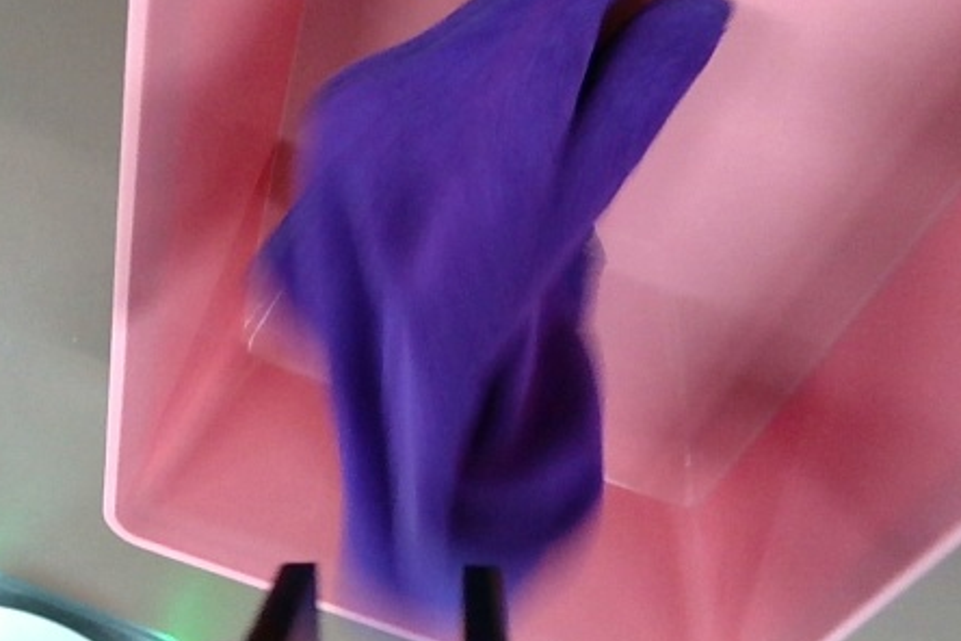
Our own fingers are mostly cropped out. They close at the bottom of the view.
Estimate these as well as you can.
Q1. How much do the fingers need to go left or right to get in line with the pink bin at x=834, y=48?
A1. Right by 12.8cm

Q2. Need to align with the cloth at x=466, y=330: what's my horizontal and vertical correction?
A2. Right by 1.5cm, up by 5.0cm

Q3. wrist view, fingers at the pink bin at x=834, y=48, up or down?
A3. Up

